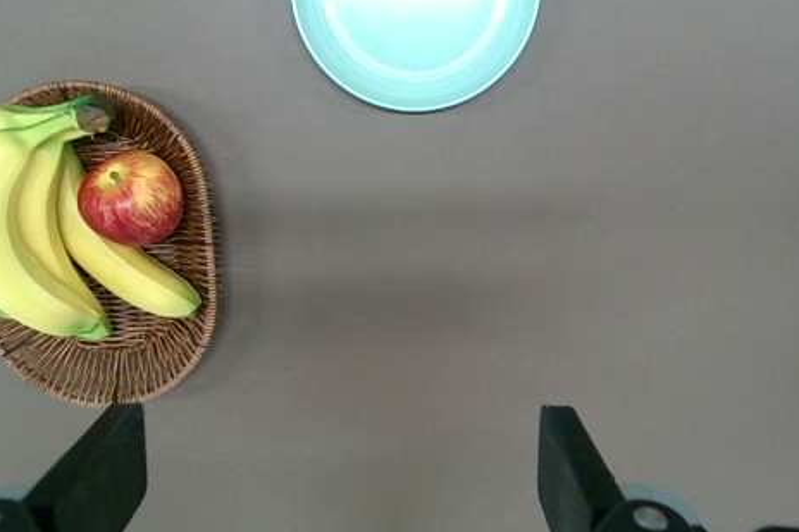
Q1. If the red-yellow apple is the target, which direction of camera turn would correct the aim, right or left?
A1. Left.

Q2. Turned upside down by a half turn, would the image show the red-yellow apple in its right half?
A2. Yes.

